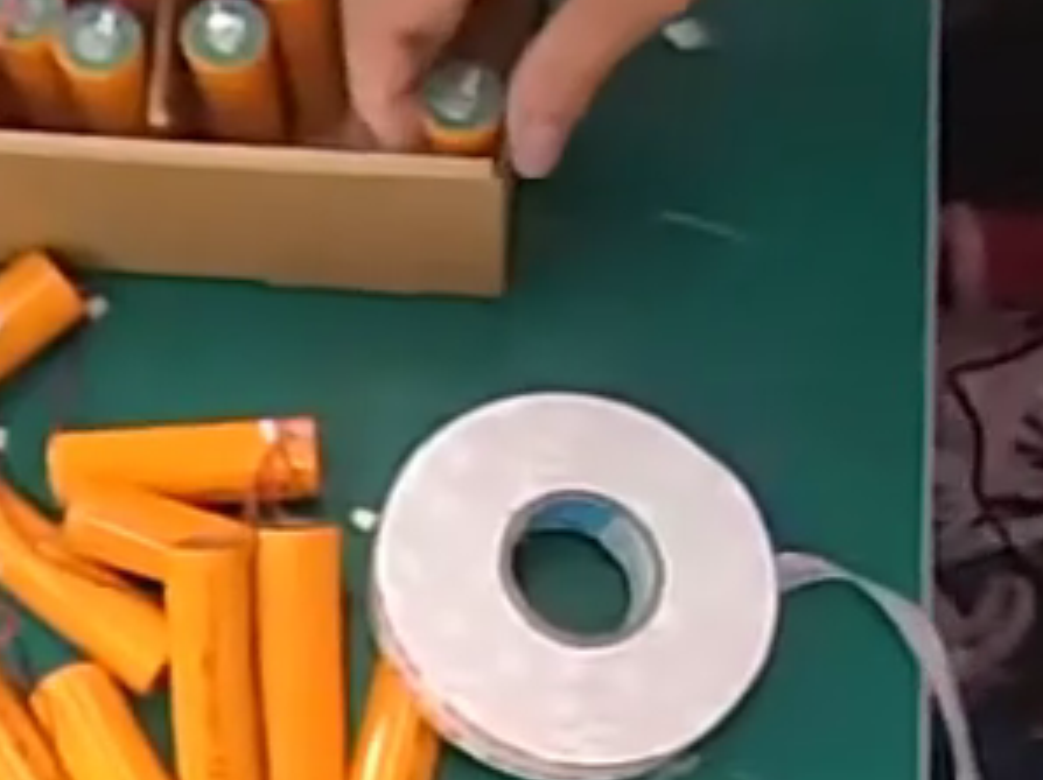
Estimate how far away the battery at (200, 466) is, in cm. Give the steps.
Opposite edges: (46, 473), (322, 457)
Physical size ≈ 7.5 cm
Size in pixels = √((322 − 46)² + (473 − 457)²) = 276 px
Focal length ≈ 1940 px
Depth = focal length × physical size / size in pixels = 1940 × 7.5 / 276 = 52.7 cm
